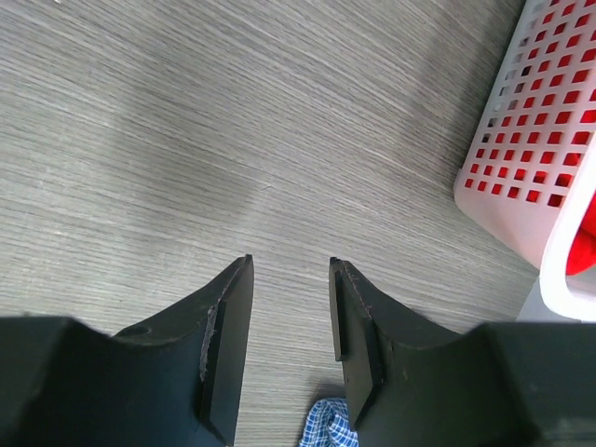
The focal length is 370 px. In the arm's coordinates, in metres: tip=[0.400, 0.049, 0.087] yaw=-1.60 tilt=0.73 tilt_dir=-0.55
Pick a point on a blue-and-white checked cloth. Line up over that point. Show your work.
Blue-and-white checked cloth: at (328, 426)
Where the gripper would land: (244, 225)
Offset right in the image ≈ 0.048 m
Offset up in the image ≈ -0.141 m
Image right, in the arm's axes = (cos(yaw), sin(yaw)) = (cos(-1.60), sin(-1.60)) = (-0.029, -1.000)
Image up, in the arm's axes = (-sin(yaw), cos(yaw)) = (1.000, -0.029)
Move = offset right × image right + offset up × image up = 0.048 × (-0.029, -1.000) + (-0.141) × (1.000, -0.029) = (-0.142, -0.044) m
Goal = tip + move = (0.400, 0.049) + (-0.142, -0.044) = (0.258, 0.005) m
Distance to move = √((-0.142)² + (-0.044)²) = 0.149 m
Lined up already (within 0.02 m)? 0.149 ≥ 0.02, so no
